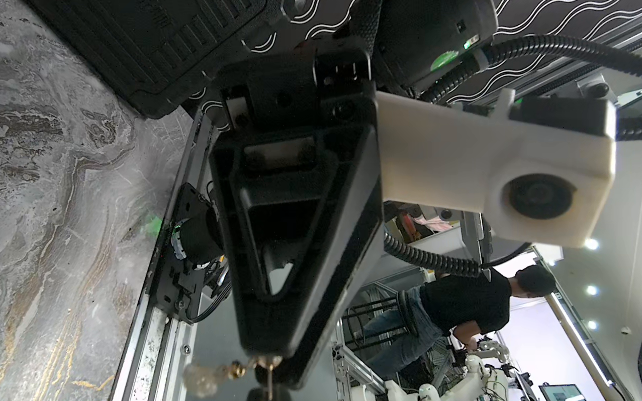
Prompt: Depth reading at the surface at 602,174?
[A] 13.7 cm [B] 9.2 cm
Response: [A]

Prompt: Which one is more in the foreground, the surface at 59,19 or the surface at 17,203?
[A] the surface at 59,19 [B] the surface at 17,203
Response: [B]

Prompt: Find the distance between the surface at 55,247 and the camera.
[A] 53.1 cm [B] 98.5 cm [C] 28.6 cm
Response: [C]

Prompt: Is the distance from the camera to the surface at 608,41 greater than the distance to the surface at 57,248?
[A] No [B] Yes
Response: [B]

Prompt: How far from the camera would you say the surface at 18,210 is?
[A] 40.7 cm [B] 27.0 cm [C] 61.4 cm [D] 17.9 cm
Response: [B]

